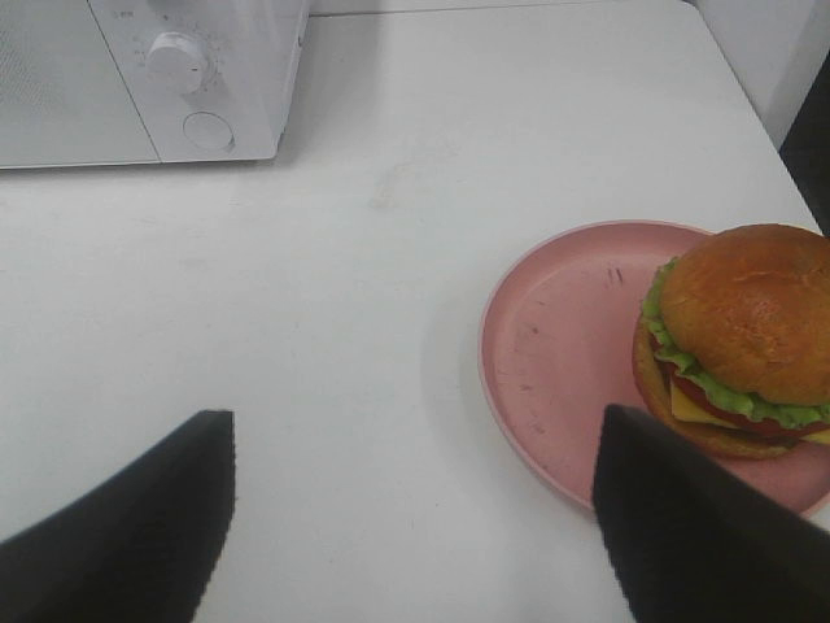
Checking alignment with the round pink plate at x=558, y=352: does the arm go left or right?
right
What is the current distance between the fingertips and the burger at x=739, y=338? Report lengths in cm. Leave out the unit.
23.1
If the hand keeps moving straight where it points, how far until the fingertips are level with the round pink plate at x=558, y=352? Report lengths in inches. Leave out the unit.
10.1
